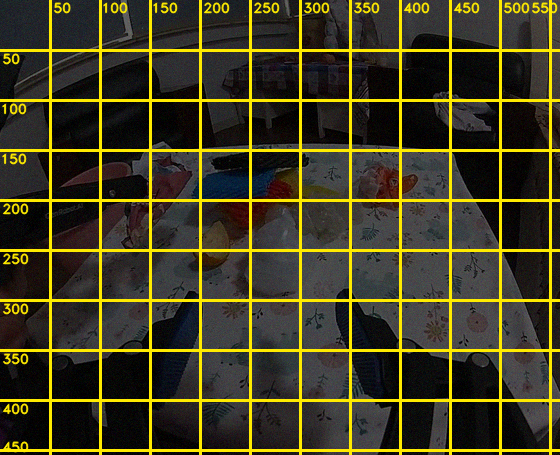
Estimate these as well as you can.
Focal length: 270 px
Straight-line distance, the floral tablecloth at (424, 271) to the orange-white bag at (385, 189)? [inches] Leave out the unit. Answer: 4.4
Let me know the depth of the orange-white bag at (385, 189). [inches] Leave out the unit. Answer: 11.7
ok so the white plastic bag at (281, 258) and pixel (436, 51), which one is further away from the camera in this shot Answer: pixel (436, 51)
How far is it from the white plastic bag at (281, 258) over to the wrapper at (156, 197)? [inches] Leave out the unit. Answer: 4.3
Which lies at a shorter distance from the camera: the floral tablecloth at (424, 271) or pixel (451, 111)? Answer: floral tablecloth at (424, 271)
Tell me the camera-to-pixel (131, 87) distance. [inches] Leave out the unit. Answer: 53.2
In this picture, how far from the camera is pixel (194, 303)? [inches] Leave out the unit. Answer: 4.3
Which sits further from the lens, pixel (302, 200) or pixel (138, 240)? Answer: pixel (302, 200)
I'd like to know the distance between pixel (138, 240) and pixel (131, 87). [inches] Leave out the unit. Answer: 67.0
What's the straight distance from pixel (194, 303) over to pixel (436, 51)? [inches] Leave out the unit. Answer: 76.2
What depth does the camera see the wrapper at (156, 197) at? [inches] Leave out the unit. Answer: 7.5
